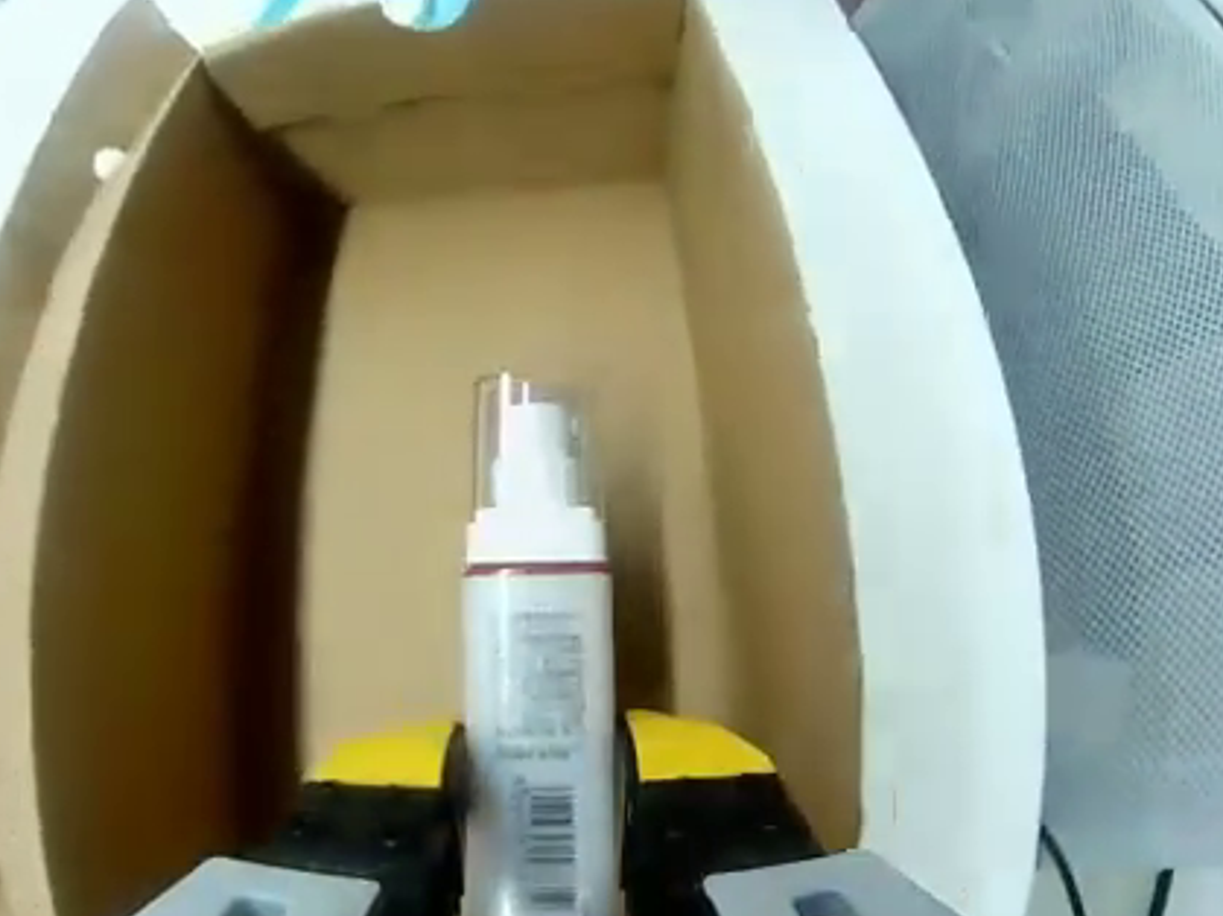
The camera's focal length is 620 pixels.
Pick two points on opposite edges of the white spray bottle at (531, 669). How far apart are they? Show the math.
Physical size ≈ 2.8 cm
Edges: (461, 670), (613, 668)
Size in the image = √((613 − 461)² + (670 − 668)²) = 152 px
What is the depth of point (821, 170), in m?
0.222
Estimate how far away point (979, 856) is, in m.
0.134
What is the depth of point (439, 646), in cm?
16.9
